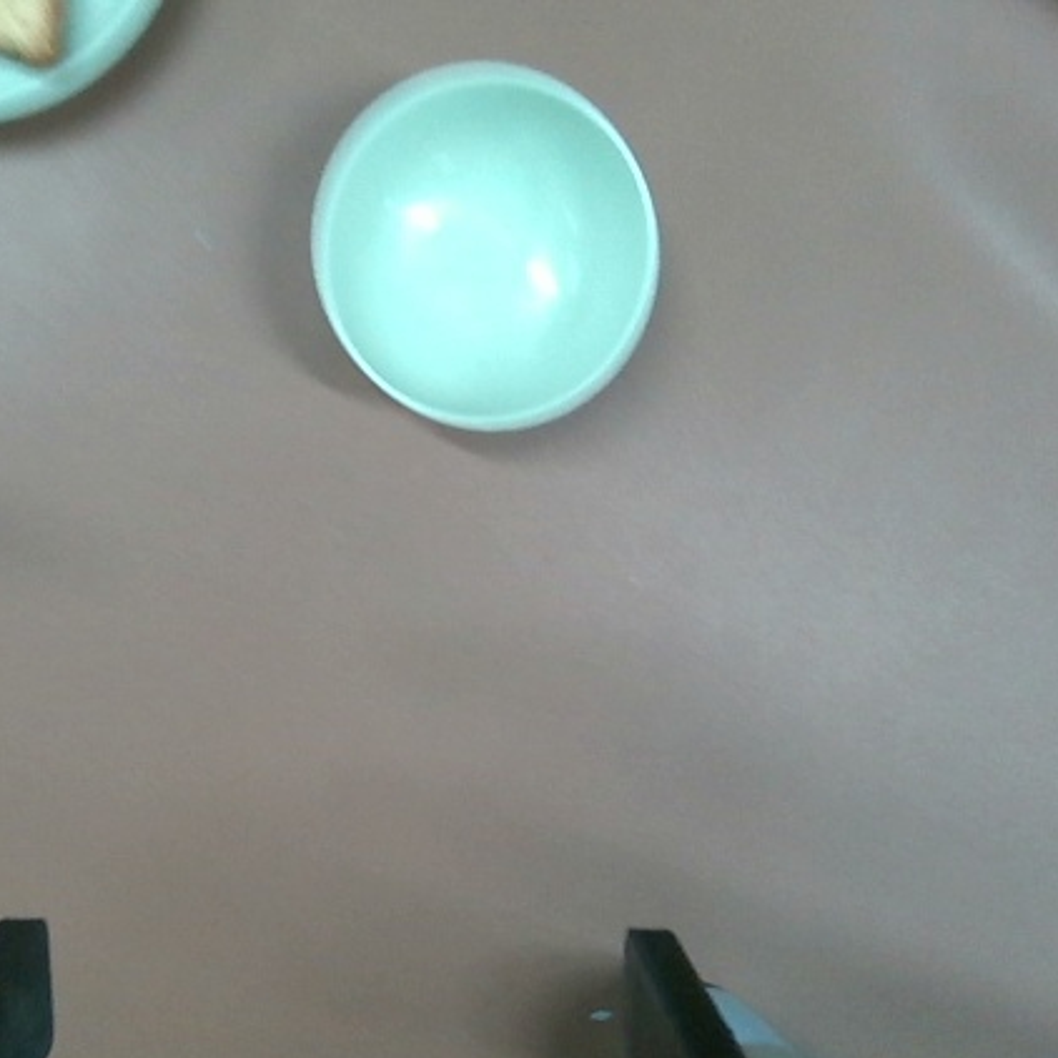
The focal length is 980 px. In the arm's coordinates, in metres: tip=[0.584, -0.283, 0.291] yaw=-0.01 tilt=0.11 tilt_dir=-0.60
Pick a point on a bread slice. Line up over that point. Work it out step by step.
Bread slice: at (36, 38)
Going straight down, the gripper lands at: (319, 652)
Gap right in the picture ~ -0.105 m
Gap up in the picture ~ 0.254 m
Picture right, in the arm's axes = (cos(yaw), sin(yaw)) = (cos(-0.01), sin(-0.01)) = (1.000, -0.010)
Picture up, in the arm's axes = (-sin(yaw), cos(yaw)) = (0.010, 1.000)
Move = gap right * picture right + gap up * picture up = -0.105 * (1.000, -0.010) + 0.254 * (0.010, 1.000) = (-0.102, 0.255) m
Target = tip + move = (0.584, -0.283) + (-0.102, 0.255) = (0.482, -0.028) m
Distance to move = sqrt((-0.102)**2 + 0.255**2) = 0.275 m
Already lined up (within 0.02 m)? 0.275 >= 0.02, so no
